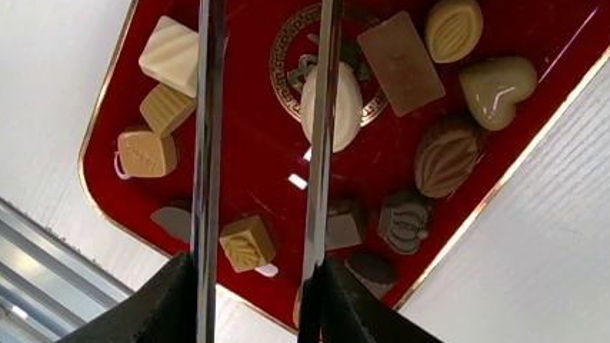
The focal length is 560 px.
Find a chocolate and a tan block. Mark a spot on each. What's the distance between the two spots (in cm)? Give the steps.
Chocolate: pixel (405, 210), depth ≈ 23.8 cm
Tan block: pixel (246, 243), depth ≈ 26.7 cm
Gap across the image ≈ 7.0 cm
Depth gap = 26.7 − 23.8 = 2.9 cm
Straight-line distance = √(gap across the image² + depth gap²) = √(7.0² + 2.9²) = 7.6 cm
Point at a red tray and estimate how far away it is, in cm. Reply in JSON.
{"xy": [557, 12], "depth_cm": 20.4}
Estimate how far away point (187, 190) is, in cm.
28.0
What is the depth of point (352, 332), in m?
0.094
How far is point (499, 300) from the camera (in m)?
0.262
